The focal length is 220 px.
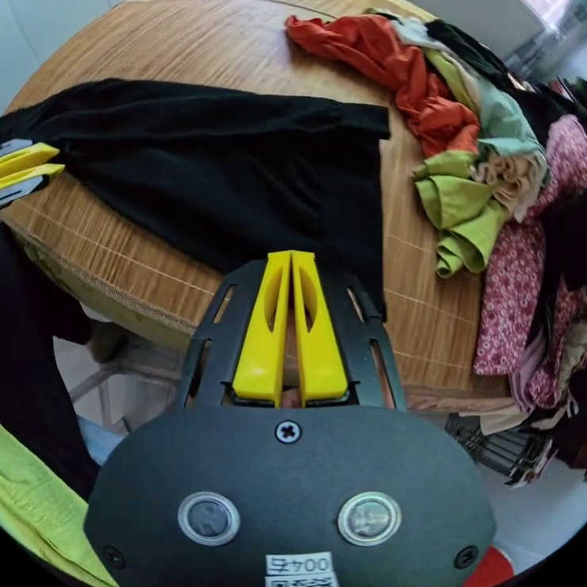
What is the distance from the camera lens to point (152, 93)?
25.8cm

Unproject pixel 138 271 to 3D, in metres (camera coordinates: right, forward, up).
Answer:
(-0.227, 0.277, 0.026)

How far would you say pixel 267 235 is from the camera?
0.298m

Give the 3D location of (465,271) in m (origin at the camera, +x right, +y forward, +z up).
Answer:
(0.354, 0.374, 0.035)

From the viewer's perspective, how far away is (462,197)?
0.315 m

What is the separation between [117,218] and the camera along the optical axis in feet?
0.893

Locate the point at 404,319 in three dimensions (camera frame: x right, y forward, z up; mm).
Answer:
(184, 341, -46)

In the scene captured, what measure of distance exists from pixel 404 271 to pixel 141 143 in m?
0.498

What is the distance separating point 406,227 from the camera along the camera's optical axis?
35.3 cm

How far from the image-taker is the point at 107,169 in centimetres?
25.9

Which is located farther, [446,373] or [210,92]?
[446,373]

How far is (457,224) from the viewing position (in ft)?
1.117

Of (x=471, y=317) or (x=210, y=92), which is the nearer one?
(x=210, y=92)

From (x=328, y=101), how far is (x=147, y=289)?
1.402ft

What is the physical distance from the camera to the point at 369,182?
33.0cm

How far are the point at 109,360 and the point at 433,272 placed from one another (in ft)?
3.520

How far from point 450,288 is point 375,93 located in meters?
0.474

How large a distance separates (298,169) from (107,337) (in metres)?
0.939

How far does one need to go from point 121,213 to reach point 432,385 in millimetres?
605

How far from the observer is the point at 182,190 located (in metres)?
0.273
